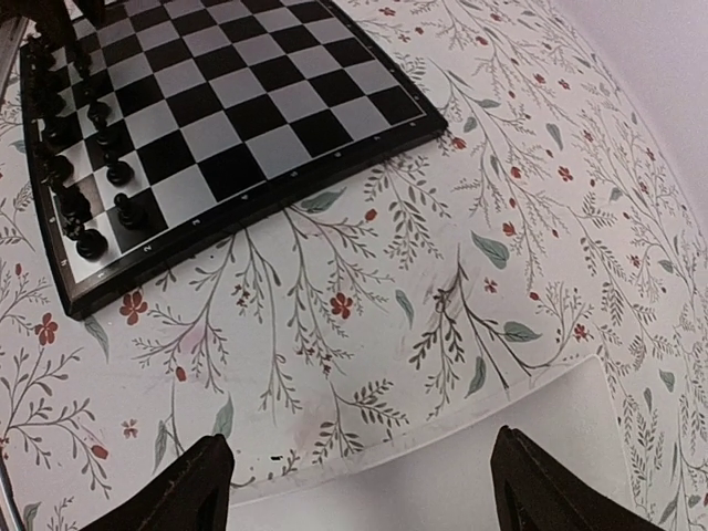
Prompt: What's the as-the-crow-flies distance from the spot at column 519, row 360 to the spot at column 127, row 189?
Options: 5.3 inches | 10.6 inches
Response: 10.6 inches

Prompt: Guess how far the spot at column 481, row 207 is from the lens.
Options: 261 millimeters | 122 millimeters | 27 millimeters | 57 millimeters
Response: 261 millimeters

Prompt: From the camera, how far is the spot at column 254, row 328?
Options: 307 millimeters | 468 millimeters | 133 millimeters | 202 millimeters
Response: 202 millimeters

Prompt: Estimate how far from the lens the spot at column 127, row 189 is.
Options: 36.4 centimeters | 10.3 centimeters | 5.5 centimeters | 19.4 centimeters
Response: 19.4 centimeters

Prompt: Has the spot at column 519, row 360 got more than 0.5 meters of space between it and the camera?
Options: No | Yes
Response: No

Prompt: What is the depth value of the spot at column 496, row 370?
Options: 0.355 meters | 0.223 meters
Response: 0.223 meters

